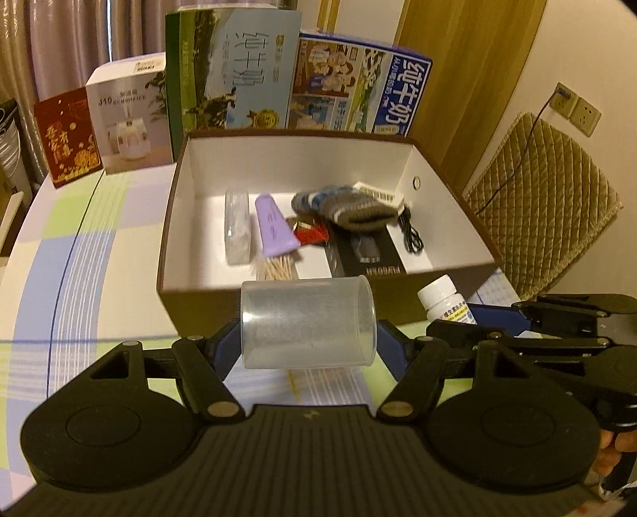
Which of the two, the spot at (556, 207) or the spot at (170, 64), is further from the camera?
The spot at (556, 207).
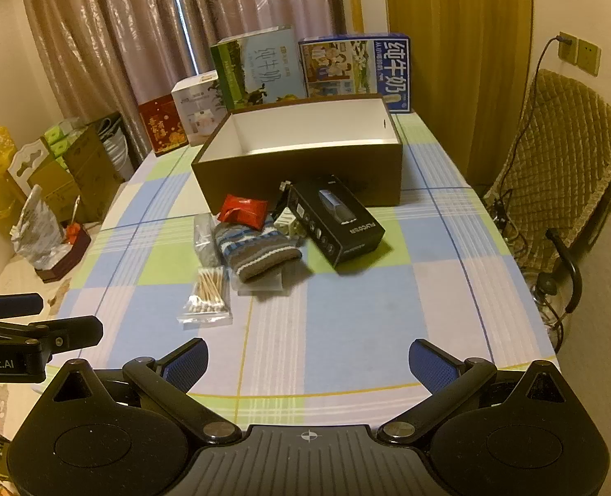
Which of the two, the spot at (240, 350) or the spot at (405, 233), is further from the camera?
The spot at (405, 233).
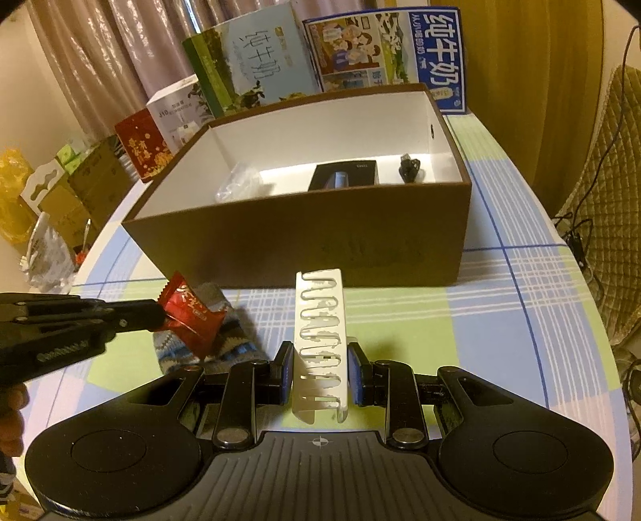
Which of the two, the spot at (250, 245) or the spot at (117, 252), is further from the camera?
The spot at (117, 252).
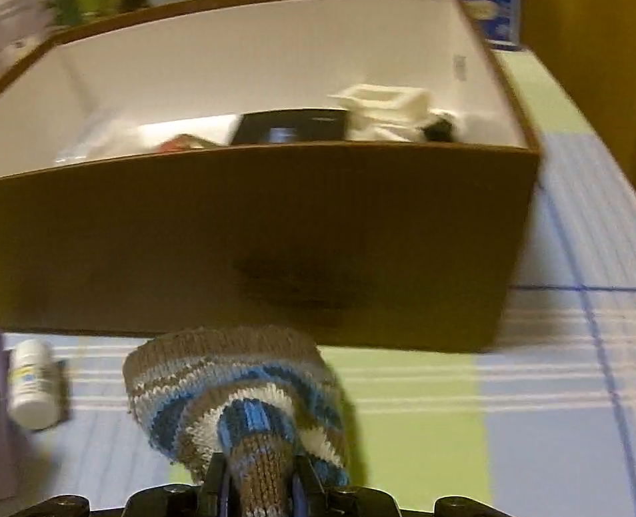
Which of the two, the spot at (159, 290) or the spot at (312, 21), is further from the camera?
The spot at (312, 21).
